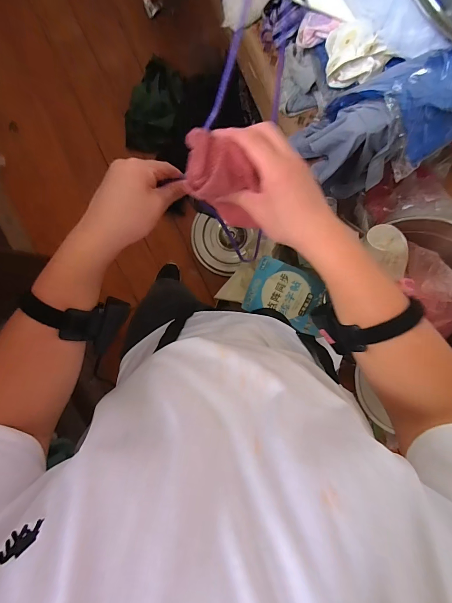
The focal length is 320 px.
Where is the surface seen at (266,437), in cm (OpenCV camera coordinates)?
(3.2, 10.8, 25.2)

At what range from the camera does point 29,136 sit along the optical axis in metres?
1.407

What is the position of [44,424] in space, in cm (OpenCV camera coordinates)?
(-20.7, 14.0, 36.3)

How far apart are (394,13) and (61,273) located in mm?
851

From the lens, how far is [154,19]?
54.58 inches

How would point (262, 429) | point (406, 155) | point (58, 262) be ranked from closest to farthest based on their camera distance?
point (262, 429) → point (58, 262) → point (406, 155)

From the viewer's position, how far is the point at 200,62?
4.413 ft

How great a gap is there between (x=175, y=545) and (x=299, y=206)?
31.1 centimetres

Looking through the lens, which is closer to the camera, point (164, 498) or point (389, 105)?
point (164, 498)

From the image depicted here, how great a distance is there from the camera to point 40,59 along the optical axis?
1.400 metres

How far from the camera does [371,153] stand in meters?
0.809

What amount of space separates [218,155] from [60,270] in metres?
0.210

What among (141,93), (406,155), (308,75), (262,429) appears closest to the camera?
(262,429)

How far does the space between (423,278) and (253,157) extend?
2.231ft

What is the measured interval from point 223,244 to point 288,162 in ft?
3.564

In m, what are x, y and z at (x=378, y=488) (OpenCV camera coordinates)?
(0.102, 0.125, 0.213)

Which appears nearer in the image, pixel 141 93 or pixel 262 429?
pixel 262 429

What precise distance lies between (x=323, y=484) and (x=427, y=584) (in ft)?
0.217

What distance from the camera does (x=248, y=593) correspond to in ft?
0.531

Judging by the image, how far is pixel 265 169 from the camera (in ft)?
1.109

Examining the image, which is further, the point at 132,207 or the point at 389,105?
the point at 389,105

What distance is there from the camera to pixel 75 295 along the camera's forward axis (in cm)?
35.2

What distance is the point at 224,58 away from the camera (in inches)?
51.78
